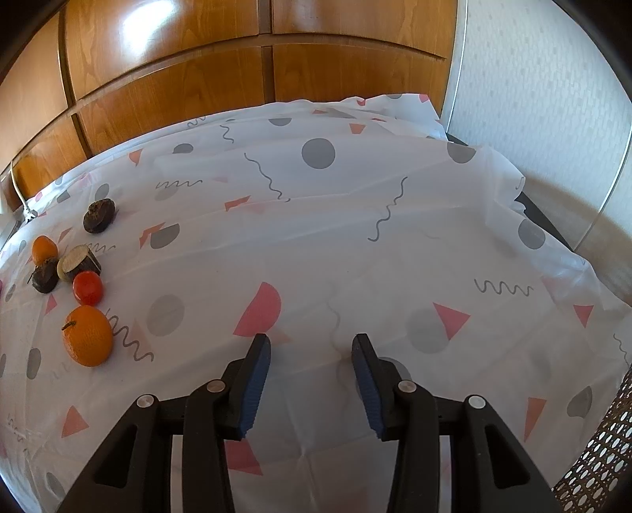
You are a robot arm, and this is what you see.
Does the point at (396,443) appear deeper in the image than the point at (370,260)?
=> No.
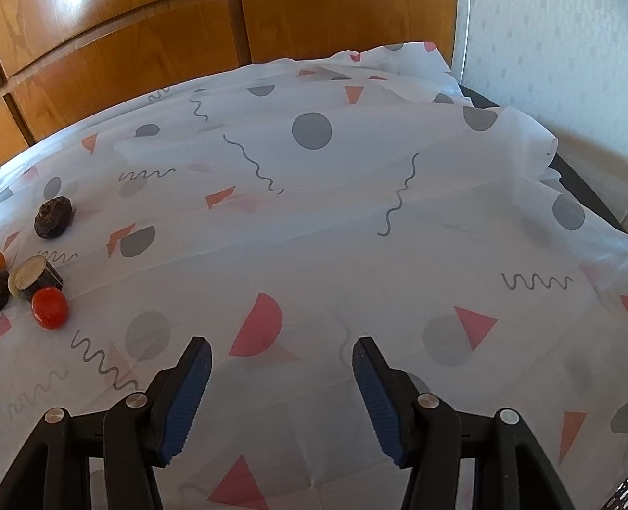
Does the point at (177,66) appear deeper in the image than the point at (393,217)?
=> Yes.
